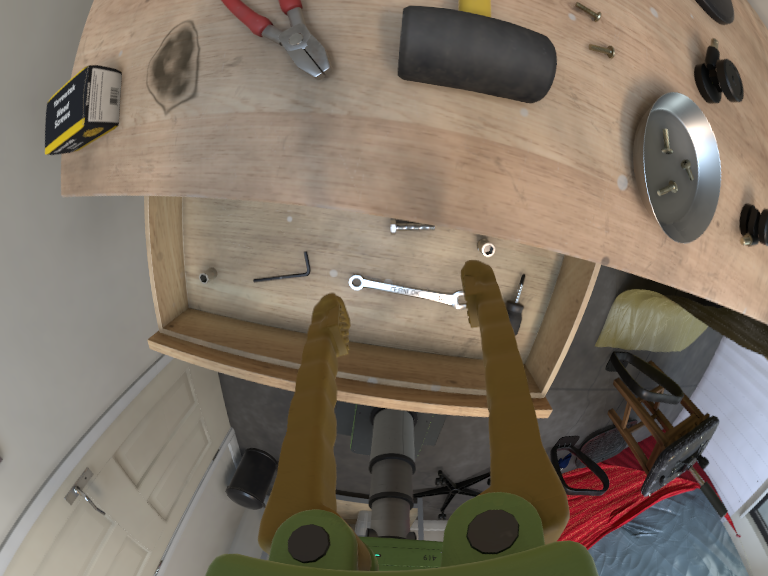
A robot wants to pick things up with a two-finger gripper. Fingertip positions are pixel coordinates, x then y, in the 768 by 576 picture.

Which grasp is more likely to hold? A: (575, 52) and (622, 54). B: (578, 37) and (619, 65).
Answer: A

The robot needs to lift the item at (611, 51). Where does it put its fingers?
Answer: [[571, 42], [625, 59]]

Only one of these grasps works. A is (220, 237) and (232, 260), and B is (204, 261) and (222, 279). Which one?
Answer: B

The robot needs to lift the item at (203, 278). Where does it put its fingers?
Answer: [[205, 262], [217, 284]]

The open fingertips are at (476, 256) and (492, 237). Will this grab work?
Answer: Yes

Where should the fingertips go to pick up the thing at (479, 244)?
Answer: [[474, 256], [492, 235]]

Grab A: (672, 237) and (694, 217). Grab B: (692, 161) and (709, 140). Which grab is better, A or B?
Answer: B

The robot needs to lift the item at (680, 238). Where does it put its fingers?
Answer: [[683, 204], [683, 249]]

